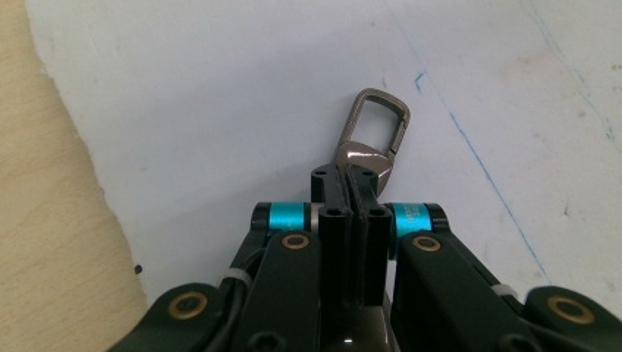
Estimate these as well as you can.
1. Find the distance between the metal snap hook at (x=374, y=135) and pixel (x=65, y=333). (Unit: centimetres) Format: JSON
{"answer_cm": 14.6}
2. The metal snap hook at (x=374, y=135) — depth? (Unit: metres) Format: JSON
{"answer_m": 0.122}
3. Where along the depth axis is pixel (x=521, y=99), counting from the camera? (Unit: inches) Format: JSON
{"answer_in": 5.0}
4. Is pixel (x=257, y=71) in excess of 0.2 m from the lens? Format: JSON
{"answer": false}
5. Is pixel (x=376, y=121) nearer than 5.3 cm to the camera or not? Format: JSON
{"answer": false}
